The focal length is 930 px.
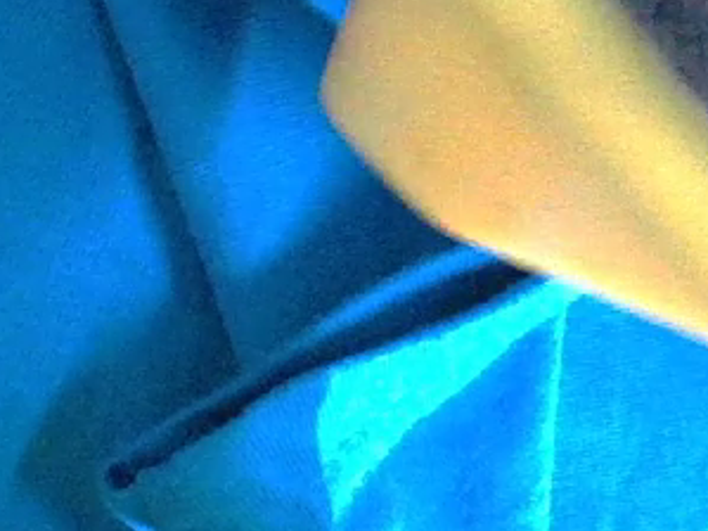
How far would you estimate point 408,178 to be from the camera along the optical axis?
0.07 meters

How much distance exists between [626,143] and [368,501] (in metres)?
0.06

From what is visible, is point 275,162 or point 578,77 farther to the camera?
point 275,162

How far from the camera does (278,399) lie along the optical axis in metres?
0.09

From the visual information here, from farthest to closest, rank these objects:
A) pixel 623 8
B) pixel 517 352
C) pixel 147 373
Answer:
pixel 517 352
pixel 147 373
pixel 623 8

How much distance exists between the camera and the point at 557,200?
0.06 m

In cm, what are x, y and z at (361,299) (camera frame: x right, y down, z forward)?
(0.1, 0.4, 10.1)

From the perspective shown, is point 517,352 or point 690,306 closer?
point 690,306

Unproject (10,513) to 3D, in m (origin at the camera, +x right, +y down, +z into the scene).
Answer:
(-0.033, 0.023, 0.084)

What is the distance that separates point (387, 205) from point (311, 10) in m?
0.02

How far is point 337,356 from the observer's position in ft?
0.32

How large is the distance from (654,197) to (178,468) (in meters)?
0.06

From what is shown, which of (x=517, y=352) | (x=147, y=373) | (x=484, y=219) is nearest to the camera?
(x=484, y=219)

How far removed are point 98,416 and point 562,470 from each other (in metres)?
0.06

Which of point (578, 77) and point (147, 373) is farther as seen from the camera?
point (147, 373)

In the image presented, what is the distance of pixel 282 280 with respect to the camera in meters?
0.10

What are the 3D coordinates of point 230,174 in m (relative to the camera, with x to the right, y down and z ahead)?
(-0.013, -0.010, 0.096)

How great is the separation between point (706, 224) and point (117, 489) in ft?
0.20

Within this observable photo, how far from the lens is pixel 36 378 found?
0.09 m

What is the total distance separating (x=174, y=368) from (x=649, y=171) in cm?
5.8

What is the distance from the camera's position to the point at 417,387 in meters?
0.10

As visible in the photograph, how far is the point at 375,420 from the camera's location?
3.91 inches

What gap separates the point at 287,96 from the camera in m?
0.10
